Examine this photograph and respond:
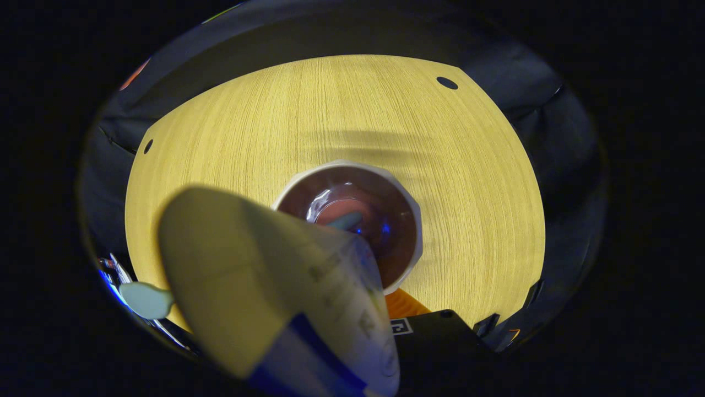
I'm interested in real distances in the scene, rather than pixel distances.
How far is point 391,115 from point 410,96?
7.5 centimetres

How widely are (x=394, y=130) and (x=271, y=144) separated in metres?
0.181

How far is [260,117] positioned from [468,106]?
41.0cm

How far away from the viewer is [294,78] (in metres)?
0.237

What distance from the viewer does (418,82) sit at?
0.836 feet

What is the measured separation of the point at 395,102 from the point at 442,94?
12.5cm

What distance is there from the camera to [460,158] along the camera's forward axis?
23.7cm

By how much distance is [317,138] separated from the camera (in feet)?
0.747

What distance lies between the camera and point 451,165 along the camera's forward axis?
0.764 feet

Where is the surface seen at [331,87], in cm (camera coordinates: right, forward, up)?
(-3.1, 24.1, 22.2)

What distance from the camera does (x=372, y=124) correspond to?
0.777 ft

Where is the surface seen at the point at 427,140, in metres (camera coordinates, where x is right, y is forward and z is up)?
(0.119, 0.238, 0.108)

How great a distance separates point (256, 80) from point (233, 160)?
20.2cm

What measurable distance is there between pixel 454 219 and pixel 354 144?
0.183 metres

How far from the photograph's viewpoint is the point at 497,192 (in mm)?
230

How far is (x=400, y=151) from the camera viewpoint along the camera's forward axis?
0.761 ft

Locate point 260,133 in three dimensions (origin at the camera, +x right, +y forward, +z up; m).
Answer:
(-0.136, 0.224, 0.119)

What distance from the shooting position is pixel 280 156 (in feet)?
0.724
